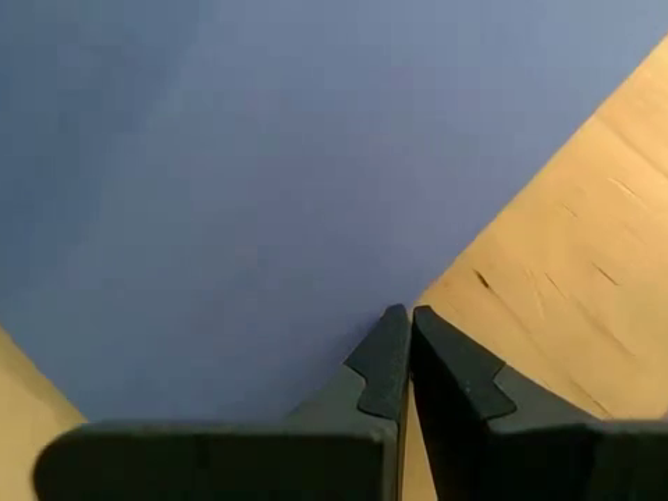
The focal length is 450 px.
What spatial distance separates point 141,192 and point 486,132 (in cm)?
9.0

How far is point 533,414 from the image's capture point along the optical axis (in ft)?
0.189

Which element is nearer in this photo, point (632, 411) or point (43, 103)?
point (632, 411)

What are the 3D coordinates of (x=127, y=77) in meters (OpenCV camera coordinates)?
(-0.055, -0.046, 0.124)

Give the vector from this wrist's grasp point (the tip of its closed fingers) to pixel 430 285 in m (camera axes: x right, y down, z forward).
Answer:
(0.005, -0.011, 0.001)

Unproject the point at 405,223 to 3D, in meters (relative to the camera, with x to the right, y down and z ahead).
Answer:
(0.018, -0.007, 0.113)

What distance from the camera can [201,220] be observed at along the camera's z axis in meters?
0.115

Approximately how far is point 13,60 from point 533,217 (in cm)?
14.3

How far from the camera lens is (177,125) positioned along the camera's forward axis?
0.121 m

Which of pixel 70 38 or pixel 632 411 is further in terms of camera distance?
pixel 70 38

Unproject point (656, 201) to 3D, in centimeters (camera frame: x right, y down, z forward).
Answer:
(8.4, -1.3, 11.2)

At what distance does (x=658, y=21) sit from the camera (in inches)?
4.82

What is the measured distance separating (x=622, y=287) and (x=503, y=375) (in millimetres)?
60

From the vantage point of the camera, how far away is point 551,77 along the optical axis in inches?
4.73

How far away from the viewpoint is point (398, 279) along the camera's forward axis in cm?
11.0

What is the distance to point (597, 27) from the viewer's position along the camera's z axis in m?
0.123

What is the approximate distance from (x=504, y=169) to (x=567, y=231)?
0.023 m

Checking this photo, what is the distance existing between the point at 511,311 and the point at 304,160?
0.210ft

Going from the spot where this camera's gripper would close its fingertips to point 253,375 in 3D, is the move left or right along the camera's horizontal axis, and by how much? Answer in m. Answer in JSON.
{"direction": "left", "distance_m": 0.037}

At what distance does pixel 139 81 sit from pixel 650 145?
5.43 inches

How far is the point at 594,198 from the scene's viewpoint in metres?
0.112

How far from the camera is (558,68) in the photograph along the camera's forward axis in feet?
0.395

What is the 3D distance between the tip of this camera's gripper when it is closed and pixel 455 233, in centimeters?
2.7
